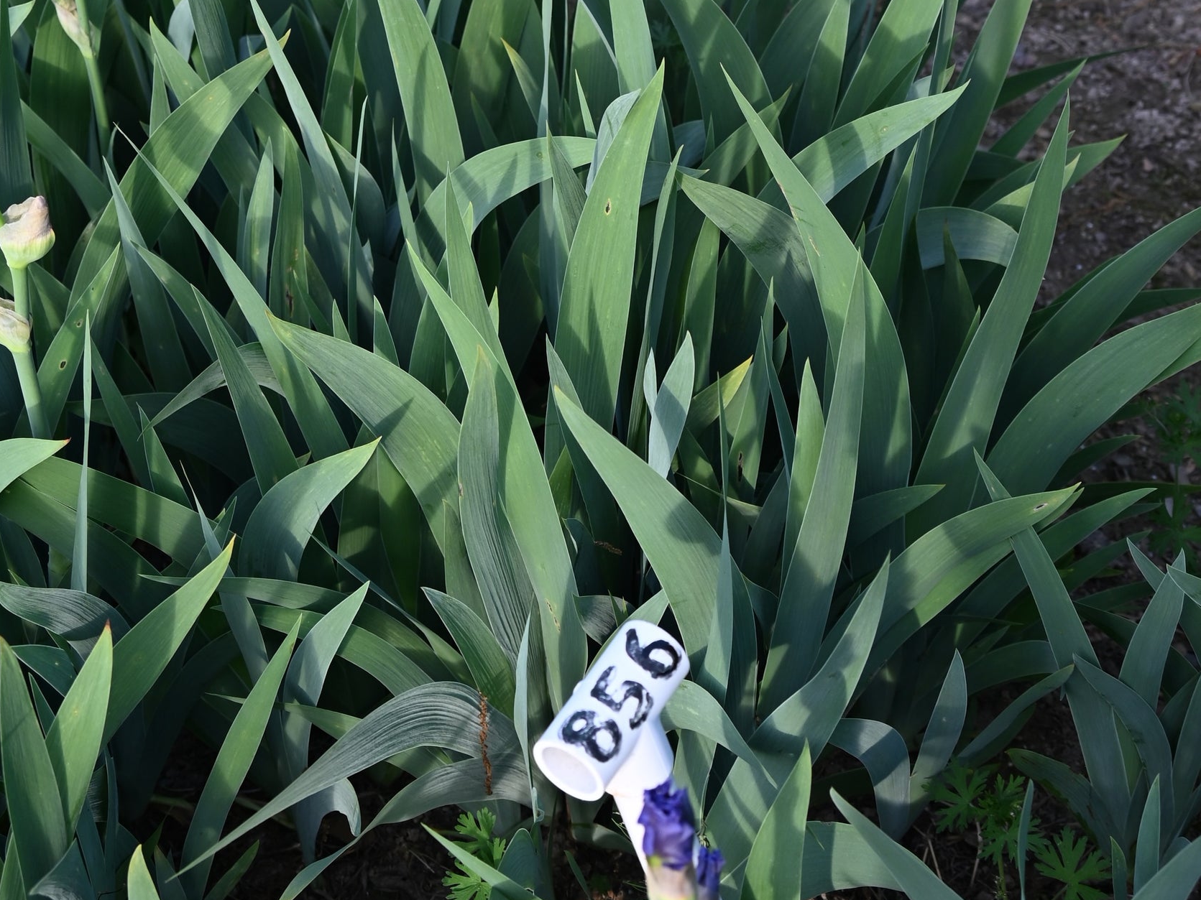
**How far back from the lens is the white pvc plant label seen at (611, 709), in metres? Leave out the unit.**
1.153

